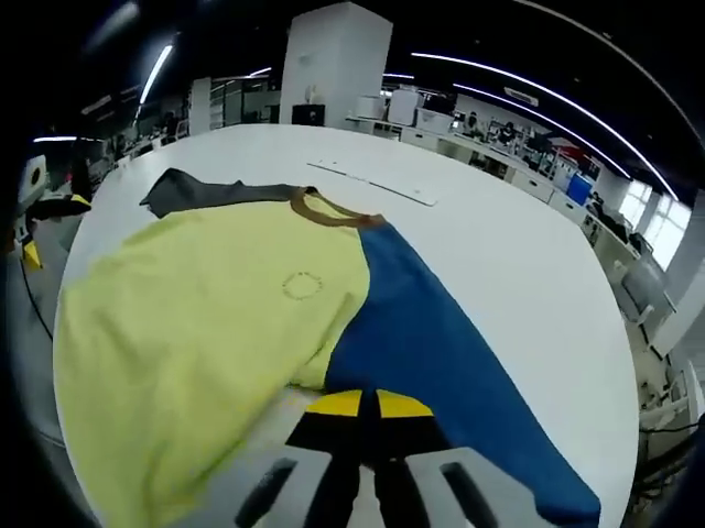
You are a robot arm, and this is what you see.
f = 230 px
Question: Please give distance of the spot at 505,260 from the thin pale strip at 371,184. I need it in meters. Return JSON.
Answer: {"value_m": 0.251}

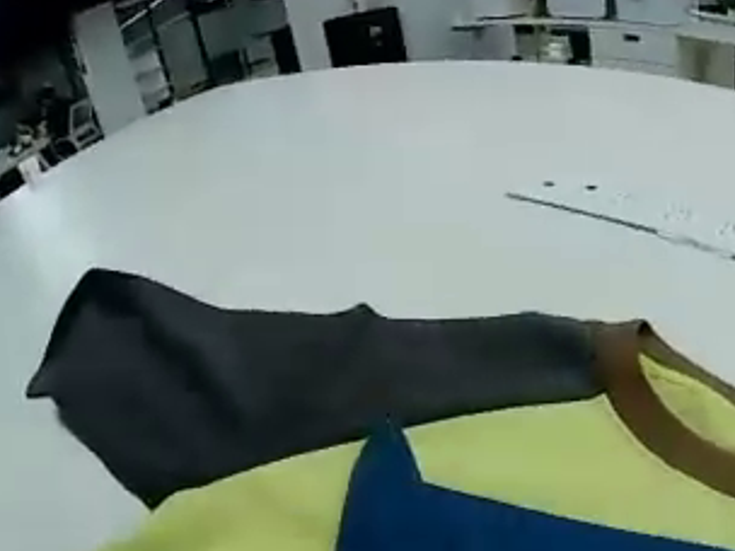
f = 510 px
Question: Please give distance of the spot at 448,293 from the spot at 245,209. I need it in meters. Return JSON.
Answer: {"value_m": 0.265}

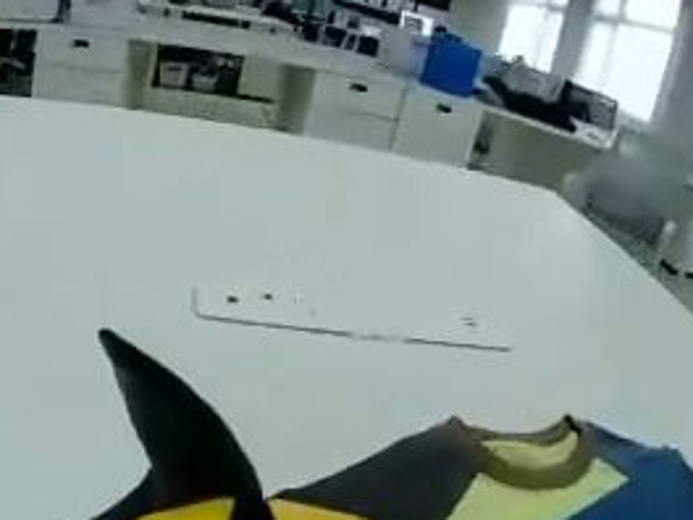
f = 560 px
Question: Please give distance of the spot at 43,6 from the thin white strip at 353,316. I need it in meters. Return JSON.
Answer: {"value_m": 2.107}

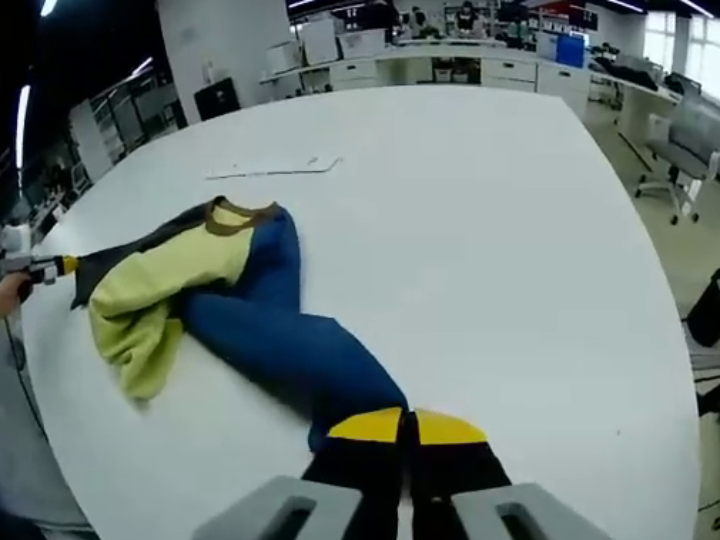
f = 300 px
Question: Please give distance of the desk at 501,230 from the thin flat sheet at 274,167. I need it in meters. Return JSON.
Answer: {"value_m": 0.395}

